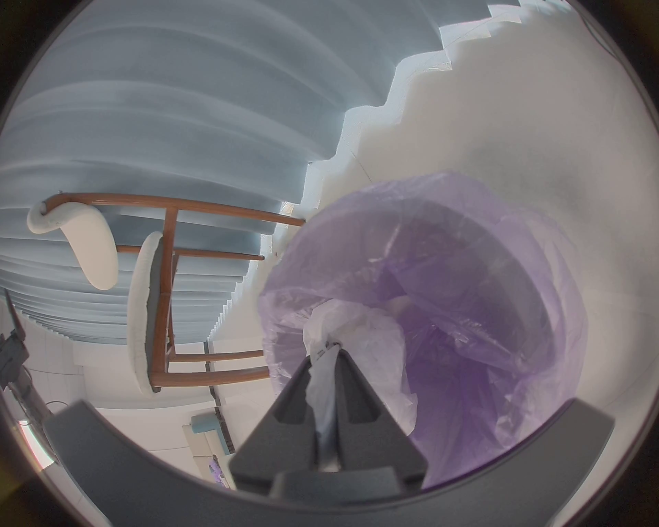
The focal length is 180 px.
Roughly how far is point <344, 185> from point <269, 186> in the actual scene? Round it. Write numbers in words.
twenty-one centimetres
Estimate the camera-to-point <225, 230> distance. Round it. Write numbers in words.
sixty-six centimetres
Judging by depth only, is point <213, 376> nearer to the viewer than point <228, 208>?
yes
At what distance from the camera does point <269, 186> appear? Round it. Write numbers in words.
forty-seven centimetres
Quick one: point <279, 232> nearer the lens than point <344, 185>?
no
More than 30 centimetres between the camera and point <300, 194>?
yes
